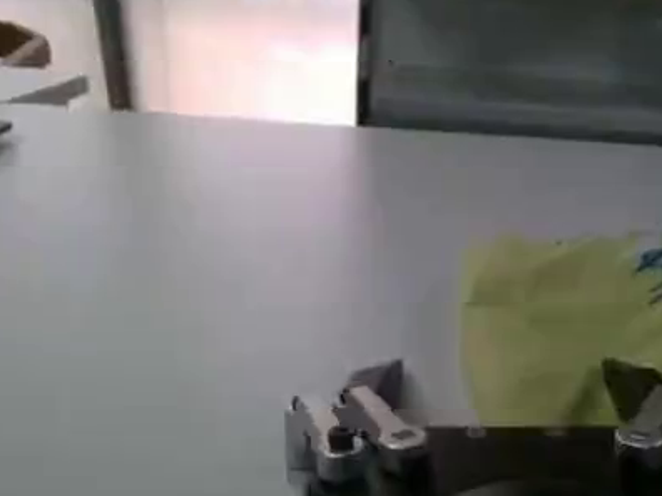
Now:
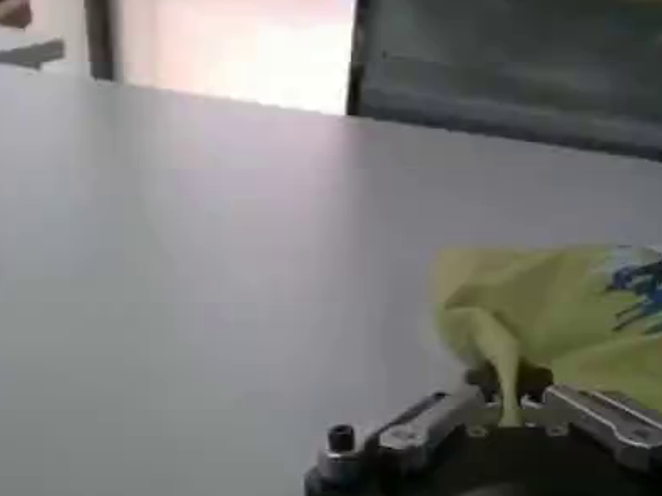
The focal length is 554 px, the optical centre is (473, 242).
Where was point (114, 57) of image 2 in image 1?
[130, 86]
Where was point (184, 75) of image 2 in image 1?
[197, 100]
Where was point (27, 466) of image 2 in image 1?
[106, 459]
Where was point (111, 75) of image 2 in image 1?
[128, 104]
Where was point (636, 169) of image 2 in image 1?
[645, 156]
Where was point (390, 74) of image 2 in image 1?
[397, 82]
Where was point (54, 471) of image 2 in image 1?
[129, 462]
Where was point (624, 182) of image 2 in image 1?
[634, 170]
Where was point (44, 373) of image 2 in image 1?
[108, 379]
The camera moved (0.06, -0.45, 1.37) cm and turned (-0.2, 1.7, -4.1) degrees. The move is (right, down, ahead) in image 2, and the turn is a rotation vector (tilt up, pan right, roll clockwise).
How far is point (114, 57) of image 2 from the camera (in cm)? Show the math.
In image 1: (130, 86)
Lens distortion: small
Without the rotation = (130, 86) rotated by (0.2, -1.7, 4.1) degrees = (119, 56)
Parallax in x = 119 - 114 = 5 px, too small to triangulate
Depth ≈ 154.4 cm
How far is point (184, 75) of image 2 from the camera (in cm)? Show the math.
In image 1: (197, 100)
Lens distortion: small
Without the rotation = (197, 100) rotated by (0.2, -1.7, 4.1) degrees = (187, 75)
Parallax in x = 187 - 184 = 3 px, too small to triangulate
Depth ≈ 159.3 cm
